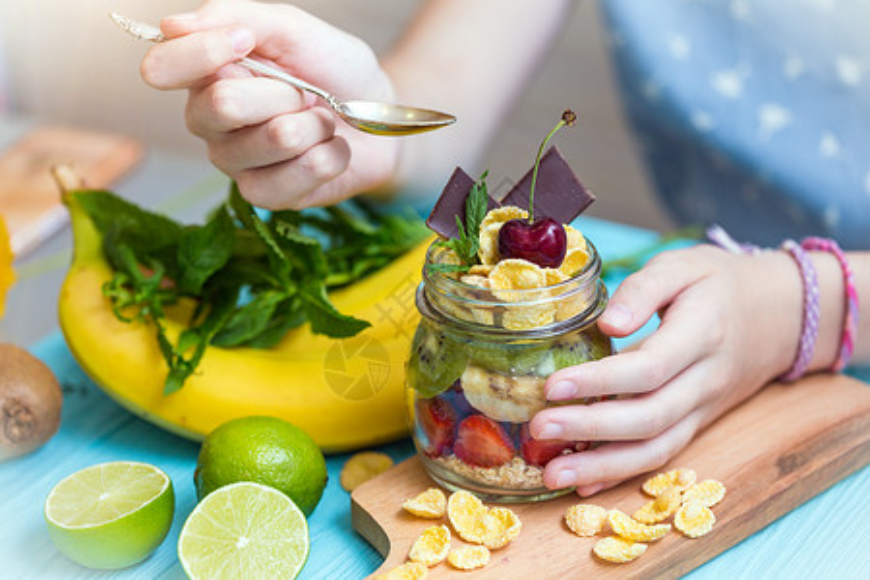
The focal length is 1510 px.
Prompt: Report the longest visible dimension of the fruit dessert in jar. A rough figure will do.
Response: About 5 in

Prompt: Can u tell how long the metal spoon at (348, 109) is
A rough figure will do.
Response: About 5 in

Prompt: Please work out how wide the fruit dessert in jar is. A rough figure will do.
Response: About 3 in

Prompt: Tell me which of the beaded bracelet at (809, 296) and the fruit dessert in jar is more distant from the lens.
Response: The beaded bracelet

